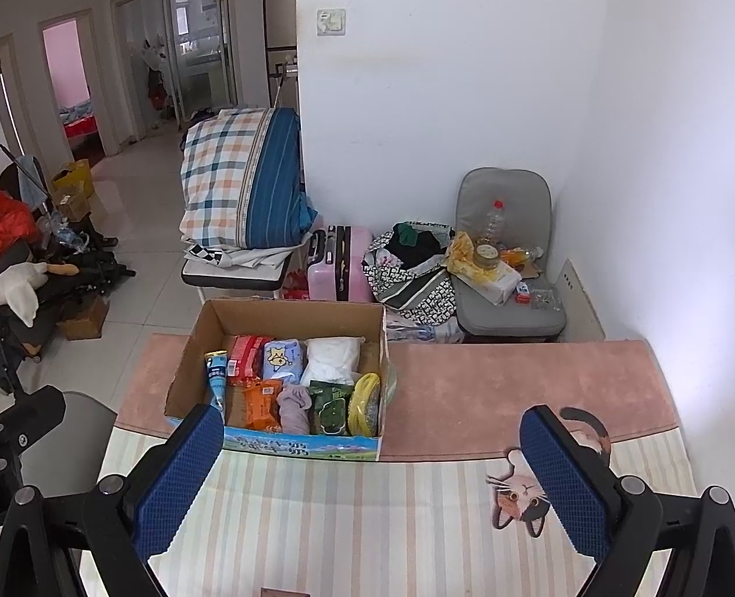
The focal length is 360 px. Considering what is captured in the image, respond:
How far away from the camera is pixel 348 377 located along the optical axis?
1.934 ft

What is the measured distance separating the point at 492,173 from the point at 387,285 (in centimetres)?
56.5

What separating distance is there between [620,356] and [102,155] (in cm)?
530.3

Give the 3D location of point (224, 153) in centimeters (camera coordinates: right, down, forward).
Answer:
(-53.7, -54.6, 119.5)

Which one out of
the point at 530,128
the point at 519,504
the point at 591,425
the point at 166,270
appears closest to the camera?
the point at 519,504

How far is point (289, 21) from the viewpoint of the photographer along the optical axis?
108.29 inches

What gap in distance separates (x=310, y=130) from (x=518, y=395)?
1.04 m

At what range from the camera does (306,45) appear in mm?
911

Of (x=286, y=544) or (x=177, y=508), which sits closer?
(x=177, y=508)

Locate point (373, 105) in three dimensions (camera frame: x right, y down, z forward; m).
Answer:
(0.018, -0.641, 1.067)

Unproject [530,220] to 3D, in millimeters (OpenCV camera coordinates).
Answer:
(618, -299, 1244)

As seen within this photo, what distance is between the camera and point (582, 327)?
1.04 metres

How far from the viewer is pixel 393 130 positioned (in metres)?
1.13

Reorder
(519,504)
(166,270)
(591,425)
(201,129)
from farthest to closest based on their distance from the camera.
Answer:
(166,270)
(201,129)
(591,425)
(519,504)

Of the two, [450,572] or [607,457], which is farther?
[607,457]

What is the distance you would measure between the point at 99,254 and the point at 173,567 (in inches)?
75.26

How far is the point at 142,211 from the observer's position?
2.43 m

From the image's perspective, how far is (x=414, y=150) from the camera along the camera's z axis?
1178mm

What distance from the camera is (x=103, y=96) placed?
2.91m

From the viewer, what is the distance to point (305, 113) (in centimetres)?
109.4

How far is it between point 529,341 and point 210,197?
127.7cm

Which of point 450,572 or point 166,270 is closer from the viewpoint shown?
point 450,572

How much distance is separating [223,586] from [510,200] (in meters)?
1.38
